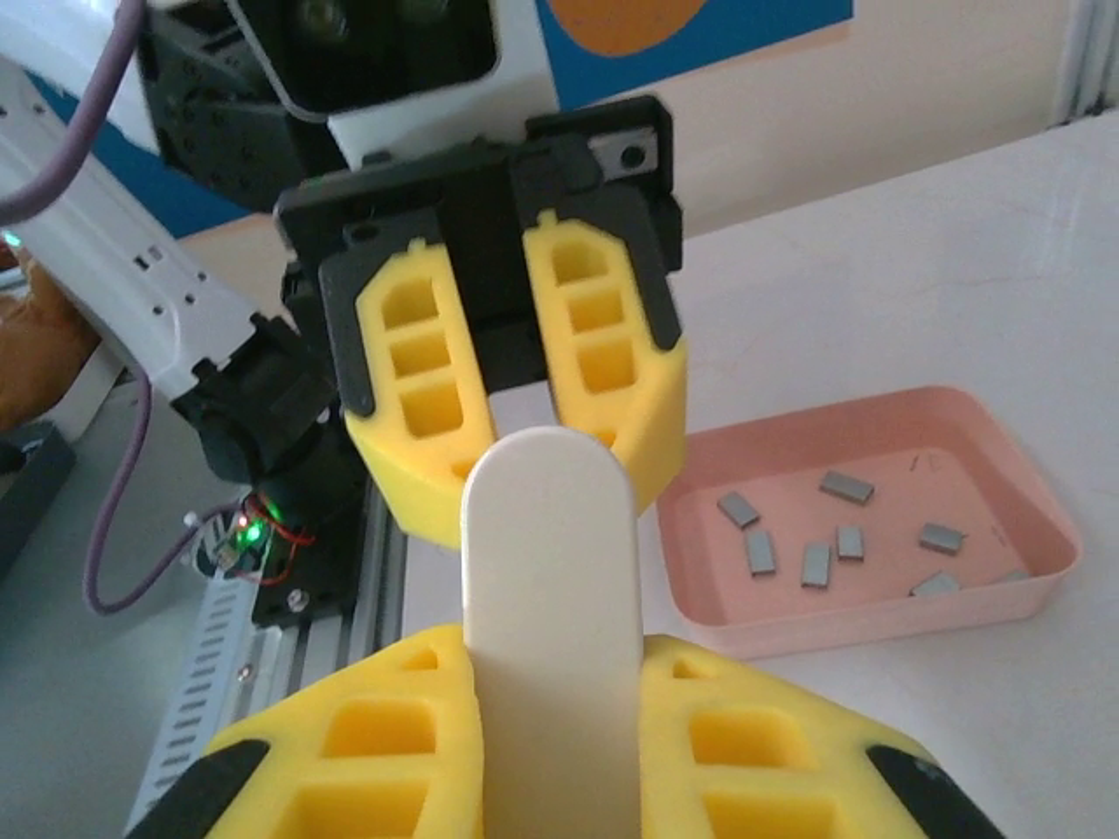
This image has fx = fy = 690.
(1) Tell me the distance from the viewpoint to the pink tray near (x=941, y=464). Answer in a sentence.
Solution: The z-distance from the camera to the pink tray near (x=941, y=464) is 0.394m.
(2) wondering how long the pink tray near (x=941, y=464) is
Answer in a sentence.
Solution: In the real world, the longest dimension of the pink tray near (x=941, y=464) is about 0.187m.
